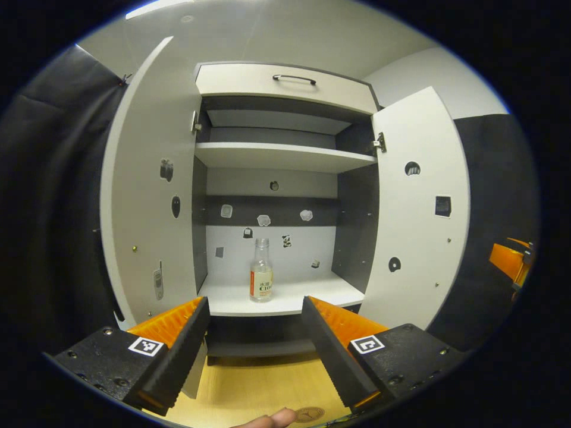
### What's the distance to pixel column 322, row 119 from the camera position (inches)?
Approximately 21.0 inches.

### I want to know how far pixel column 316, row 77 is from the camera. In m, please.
It's about 0.380 meters away.

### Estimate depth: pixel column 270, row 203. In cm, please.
65.9 centimeters, roughly.

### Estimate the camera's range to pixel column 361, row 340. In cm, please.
That's 7.2 centimeters.

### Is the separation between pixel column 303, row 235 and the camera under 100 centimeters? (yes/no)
Yes.

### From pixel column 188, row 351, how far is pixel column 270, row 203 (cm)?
roughly 60.2 centimeters

